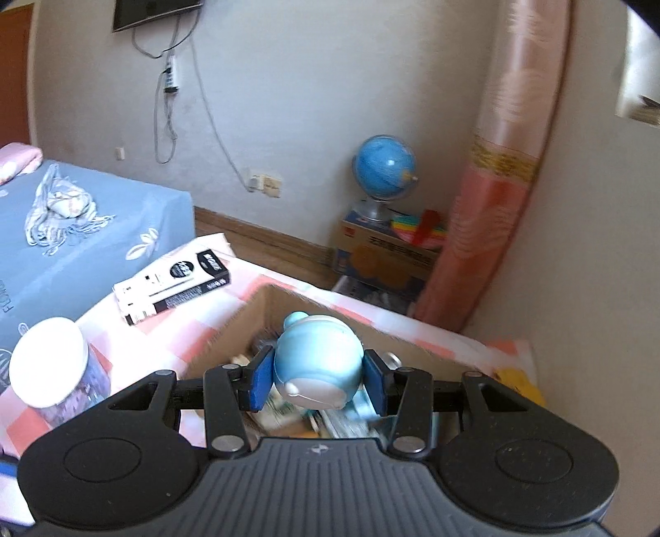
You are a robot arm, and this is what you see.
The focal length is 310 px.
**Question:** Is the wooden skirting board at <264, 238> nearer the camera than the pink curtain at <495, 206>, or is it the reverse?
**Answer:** pink curtain

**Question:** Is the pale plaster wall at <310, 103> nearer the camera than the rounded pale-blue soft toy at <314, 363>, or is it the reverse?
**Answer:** rounded pale-blue soft toy

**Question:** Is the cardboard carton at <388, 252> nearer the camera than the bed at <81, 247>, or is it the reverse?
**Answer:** bed

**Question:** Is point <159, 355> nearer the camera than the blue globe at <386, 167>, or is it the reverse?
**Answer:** point <159, 355>

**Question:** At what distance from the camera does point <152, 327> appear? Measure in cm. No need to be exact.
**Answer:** 33

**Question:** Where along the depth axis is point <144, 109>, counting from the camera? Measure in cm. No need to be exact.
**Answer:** 127

